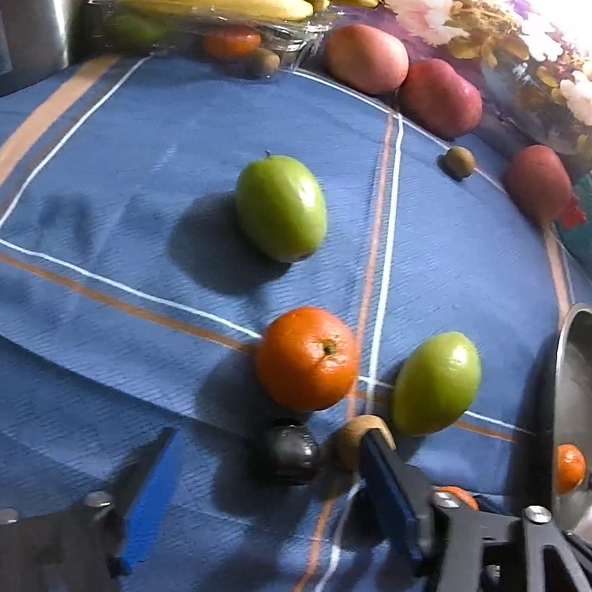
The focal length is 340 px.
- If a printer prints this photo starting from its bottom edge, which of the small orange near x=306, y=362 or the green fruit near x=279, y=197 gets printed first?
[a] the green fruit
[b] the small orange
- [b]
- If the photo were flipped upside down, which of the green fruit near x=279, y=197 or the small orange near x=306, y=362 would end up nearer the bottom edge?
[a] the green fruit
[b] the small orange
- [a]
